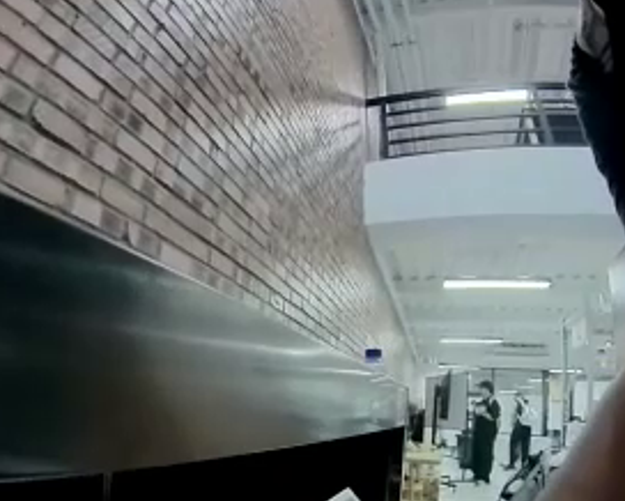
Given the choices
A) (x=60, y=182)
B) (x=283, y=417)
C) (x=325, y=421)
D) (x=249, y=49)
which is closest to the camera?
(x=283, y=417)

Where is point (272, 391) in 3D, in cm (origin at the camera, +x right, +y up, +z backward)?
(-2.3, -8.0, -18.5)

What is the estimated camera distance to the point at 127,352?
105mm

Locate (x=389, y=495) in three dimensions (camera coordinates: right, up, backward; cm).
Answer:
(17.2, -48.5, -57.9)

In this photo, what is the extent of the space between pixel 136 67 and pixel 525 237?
3.048 metres

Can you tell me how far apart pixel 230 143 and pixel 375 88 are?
3.342 m

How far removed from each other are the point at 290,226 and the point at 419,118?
2.561 metres

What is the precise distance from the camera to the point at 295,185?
63.11 inches

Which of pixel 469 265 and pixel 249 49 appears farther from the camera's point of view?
pixel 469 265

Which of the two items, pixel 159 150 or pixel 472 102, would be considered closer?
pixel 159 150

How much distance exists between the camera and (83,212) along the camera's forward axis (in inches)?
22.98

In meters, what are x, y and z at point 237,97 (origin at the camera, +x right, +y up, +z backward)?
(-0.242, 0.531, -1.200)

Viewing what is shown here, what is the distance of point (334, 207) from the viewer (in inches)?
85.14

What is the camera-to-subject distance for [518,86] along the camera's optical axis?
127.94 inches

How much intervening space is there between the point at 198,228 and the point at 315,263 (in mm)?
920

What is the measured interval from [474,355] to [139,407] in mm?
5407

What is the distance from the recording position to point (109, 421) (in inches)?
3.58

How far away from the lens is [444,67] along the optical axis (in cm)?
451.1

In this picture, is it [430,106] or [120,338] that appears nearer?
[120,338]

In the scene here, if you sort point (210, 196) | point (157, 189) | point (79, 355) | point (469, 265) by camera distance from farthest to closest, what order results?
point (469, 265) → point (210, 196) → point (157, 189) → point (79, 355)

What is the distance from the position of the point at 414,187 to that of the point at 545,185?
40.16 inches

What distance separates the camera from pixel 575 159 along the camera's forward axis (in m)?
2.555

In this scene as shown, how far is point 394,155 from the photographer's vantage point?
3.387 meters
